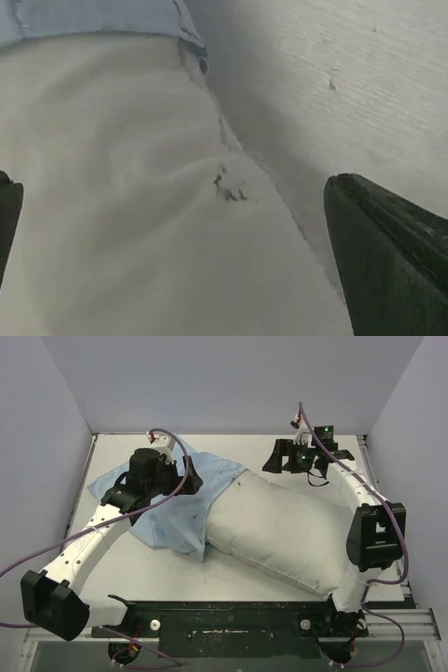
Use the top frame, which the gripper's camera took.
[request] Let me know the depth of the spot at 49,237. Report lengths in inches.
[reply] 6.7 inches
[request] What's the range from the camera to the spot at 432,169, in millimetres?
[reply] 280 millimetres
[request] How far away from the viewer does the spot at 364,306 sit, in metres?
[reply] 0.128 metres
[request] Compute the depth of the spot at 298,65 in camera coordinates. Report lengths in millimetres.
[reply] 303 millimetres
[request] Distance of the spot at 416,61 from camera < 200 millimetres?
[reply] no
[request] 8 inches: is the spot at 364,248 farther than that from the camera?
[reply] no
